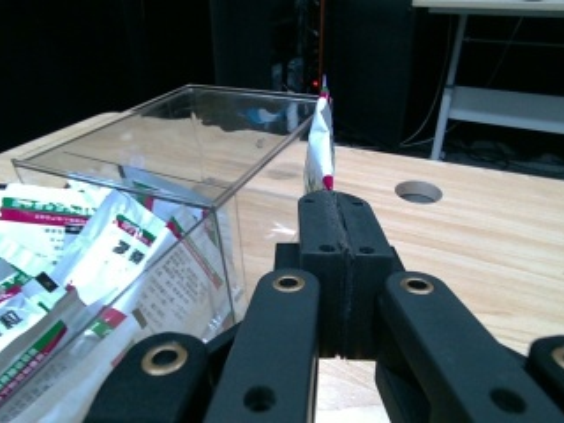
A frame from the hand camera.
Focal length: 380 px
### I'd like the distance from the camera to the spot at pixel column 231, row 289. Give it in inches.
8.9 in.

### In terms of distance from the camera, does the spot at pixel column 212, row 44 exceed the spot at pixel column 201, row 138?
Yep.

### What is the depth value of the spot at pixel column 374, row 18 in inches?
58.3 in.

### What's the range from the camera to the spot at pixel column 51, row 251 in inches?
8.2 in.

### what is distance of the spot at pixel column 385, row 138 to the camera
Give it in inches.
64.4 in.

